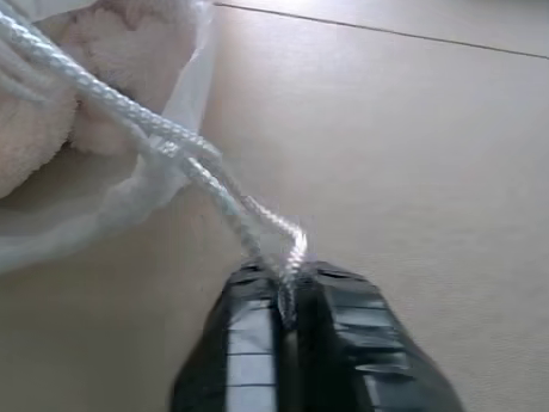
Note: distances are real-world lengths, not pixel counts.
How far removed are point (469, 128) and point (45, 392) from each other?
0.452 feet

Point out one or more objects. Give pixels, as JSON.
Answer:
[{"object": "white cord", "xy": [156, 133]}]

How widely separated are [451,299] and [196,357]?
6.4cm

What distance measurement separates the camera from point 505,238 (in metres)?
0.121

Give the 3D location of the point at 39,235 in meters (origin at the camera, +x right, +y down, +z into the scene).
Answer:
(-0.054, 0.007, 0.103)

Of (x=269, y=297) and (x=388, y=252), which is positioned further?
(x=388, y=252)

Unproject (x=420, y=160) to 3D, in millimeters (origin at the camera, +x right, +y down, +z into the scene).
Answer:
(42, -13, 140)

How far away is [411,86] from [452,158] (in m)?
0.038

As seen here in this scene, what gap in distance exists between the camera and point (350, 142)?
14.4 cm

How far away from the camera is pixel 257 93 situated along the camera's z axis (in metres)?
0.159

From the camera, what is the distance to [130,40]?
12.1cm

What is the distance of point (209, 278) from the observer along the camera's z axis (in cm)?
10.3

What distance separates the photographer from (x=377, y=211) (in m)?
0.123

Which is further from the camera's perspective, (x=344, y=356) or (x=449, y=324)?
(x=449, y=324)

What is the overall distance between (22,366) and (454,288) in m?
0.092

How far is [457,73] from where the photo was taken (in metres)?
0.177

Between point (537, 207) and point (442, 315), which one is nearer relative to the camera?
point (442, 315)

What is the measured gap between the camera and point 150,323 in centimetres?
9.3
